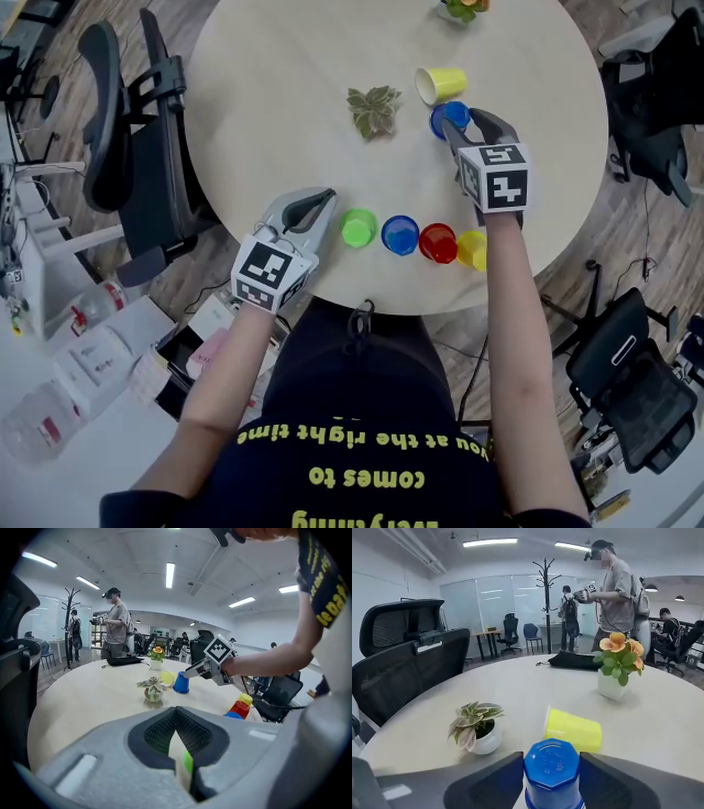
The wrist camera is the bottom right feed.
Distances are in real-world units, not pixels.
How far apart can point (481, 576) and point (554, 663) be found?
439.2 centimetres

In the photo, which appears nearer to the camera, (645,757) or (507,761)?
(507,761)

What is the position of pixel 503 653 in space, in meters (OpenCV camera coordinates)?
(-0.737, -0.466, 4.179)

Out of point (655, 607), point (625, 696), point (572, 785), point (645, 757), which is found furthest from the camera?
point (655, 607)

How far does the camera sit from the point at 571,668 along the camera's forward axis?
483 mm

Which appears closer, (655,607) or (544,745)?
(544,745)

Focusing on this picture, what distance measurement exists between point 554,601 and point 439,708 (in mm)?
4531

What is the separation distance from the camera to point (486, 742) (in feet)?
0.585

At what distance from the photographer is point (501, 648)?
4.211 meters

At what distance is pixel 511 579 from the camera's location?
12.517 ft

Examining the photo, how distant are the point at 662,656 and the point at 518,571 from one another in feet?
14.114

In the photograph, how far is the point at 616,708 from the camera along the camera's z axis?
243mm

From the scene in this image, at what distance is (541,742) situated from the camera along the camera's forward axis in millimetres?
115

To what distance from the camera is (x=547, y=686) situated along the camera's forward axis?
0.382 meters

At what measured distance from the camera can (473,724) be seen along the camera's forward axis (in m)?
0.174

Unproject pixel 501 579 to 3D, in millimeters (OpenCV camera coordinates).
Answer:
(-862, -2636, 3777)

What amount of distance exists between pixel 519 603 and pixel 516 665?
3946 millimetres

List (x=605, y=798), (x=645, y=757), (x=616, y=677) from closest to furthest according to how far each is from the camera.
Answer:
(x=605, y=798) < (x=645, y=757) < (x=616, y=677)

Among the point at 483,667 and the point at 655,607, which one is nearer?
the point at 483,667

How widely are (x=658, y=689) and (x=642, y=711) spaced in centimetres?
13.5

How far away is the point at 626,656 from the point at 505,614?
4.243 metres

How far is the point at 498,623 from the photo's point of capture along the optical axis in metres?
4.080

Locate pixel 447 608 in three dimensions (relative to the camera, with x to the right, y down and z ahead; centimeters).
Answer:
(-241.5, -179.8, 374.3)
